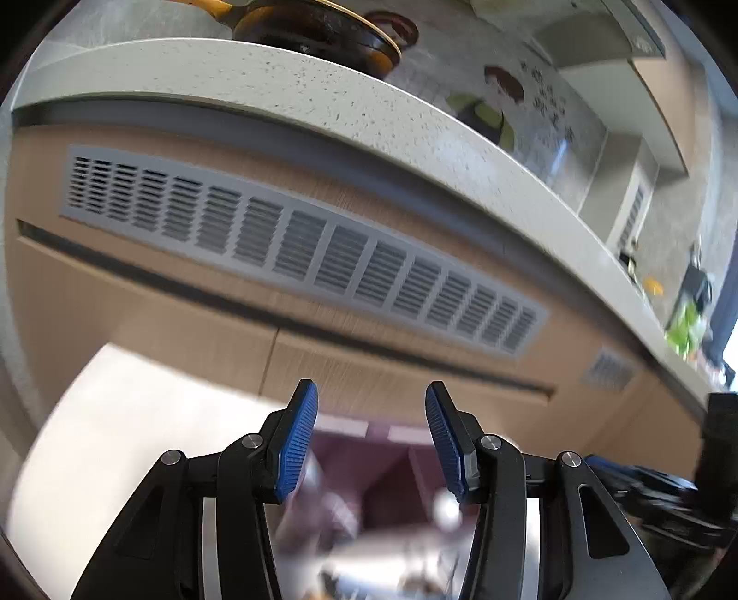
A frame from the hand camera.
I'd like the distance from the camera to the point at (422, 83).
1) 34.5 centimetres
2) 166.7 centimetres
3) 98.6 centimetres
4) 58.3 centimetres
4
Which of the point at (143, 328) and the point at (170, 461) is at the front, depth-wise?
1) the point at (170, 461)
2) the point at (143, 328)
1
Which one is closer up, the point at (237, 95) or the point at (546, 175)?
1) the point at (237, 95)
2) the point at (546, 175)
1
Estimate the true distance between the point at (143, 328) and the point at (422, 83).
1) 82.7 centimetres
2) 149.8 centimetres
1
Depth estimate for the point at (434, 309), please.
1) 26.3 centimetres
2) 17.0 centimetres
1
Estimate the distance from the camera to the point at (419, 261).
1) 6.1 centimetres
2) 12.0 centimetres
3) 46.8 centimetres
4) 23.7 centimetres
4
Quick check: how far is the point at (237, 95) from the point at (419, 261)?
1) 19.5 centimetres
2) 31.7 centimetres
1
